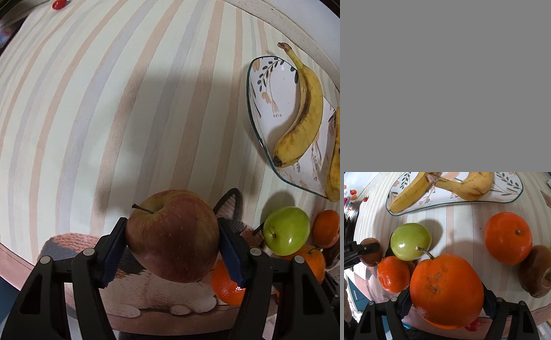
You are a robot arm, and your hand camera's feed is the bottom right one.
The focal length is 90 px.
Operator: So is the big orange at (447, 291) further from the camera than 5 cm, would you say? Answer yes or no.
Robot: Yes
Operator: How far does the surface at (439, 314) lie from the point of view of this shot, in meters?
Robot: Close to 0.060 m.
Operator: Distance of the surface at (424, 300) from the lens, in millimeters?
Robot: Somewhere near 66 mm.
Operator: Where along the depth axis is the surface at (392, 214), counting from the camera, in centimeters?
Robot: About 12.8 cm from the camera.
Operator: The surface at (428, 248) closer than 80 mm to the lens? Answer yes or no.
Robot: No
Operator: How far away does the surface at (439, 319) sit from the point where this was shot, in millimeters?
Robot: About 60 mm from the camera.
